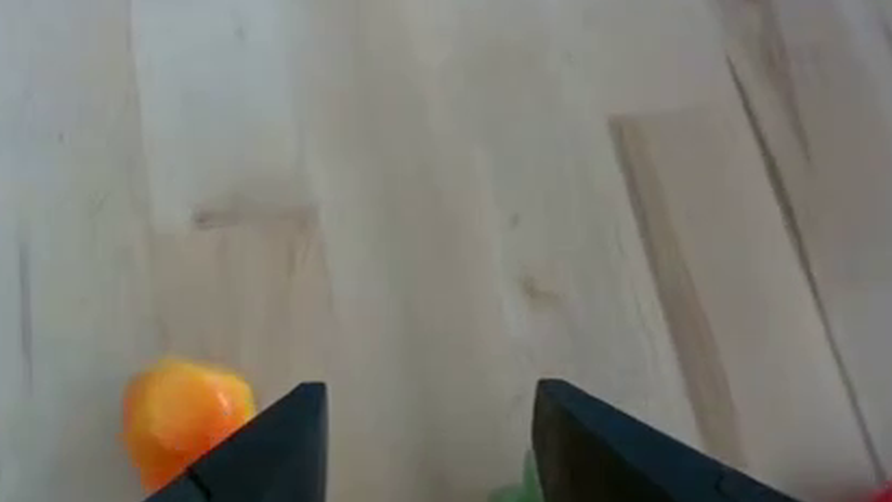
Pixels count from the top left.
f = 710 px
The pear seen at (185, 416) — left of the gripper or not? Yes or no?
yes
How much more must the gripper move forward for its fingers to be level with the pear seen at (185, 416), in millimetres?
37 millimetres
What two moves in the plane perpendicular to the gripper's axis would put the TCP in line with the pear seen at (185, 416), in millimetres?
left 52 millimetres, down 21 millimetres
